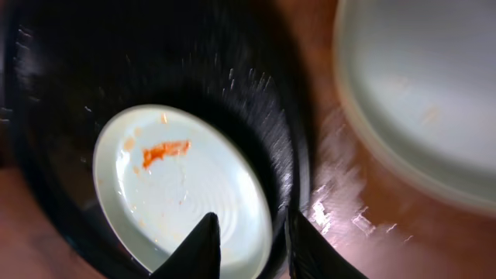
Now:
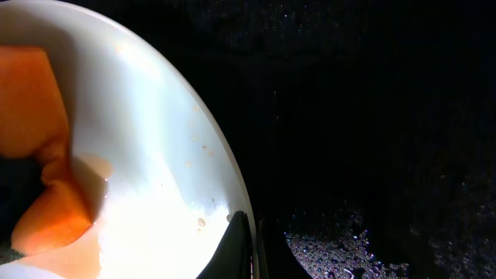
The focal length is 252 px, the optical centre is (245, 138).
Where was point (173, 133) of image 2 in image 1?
[142, 120]
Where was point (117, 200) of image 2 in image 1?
[126, 149]
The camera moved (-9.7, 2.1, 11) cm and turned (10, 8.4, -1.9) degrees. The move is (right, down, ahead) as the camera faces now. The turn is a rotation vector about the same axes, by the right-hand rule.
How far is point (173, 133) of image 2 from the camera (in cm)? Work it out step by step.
Same point in image 1: (142, 120)
Lens distortion: small
With the camera's turn undone = (142, 120) rotated by (-10, -8.4, 1.9) degrees = (95, 160)
Disparity in x = 95 - 173 = -78 px
Pixels from centre = 95 - 245 = -150 px
Depth = (focal length * move right - pixels from centre * move ahead) / disparity = (252 * (-9.7) - (-150) * 11) / (-78) = (-2444.4 - (-1650)) / (-78) = -794.4 / (-78) = 10.2 cm
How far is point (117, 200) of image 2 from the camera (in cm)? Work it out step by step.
Same point in image 1: (126, 149)
Lens distortion: small
With the camera's turn undone = (126, 149) rotated by (-10, -8.4, 1.9) degrees = (72, 192)
Disparity in x = 72 - 117 = -45 px
Pixels from centre = 72 - 245 = -173 px
Depth = (focal length * move right - pixels from centre * move ahead) / disparity = (252 * (-9.7) - (-173) * 11) / (-45) = (-2444.4 - (-1903)) / (-45) = -541.4 / (-45) = 12.0 cm
